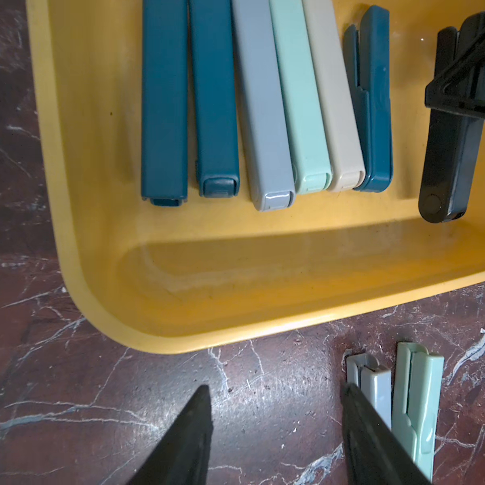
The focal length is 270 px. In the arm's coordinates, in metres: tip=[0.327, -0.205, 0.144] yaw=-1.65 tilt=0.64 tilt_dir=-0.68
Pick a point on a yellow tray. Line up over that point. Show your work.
Yellow tray: pixel (208, 273)
Where the gripper would land: (236, 346)
Gap right in the picture: about -0.005 m
Gap up in the picture: about 0.033 m
Picture right, in the arm's axes = (cos(yaw), sin(yaw)) = (cos(-1.65), sin(-1.65)) = (-0.079, -0.997)
Picture up, in the arm's axes = (-sin(yaw), cos(yaw)) = (0.997, -0.079)
Move = gap right * picture right + gap up * picture up = -0.005 * (-0.079, -0.997) + 0.033 * (0.997, -0.079) = (0.033, 0.002) m
Goal = tip + move = (0.327, -0.205) + (0.033, 0.002) = (0.360, -0.203) m
Distance to move = sqrt(0.033^2 + 0.002^2) = 0.033 m
Lined up before moving (within 0.02 m)? 0.033 >= 0.02, so no
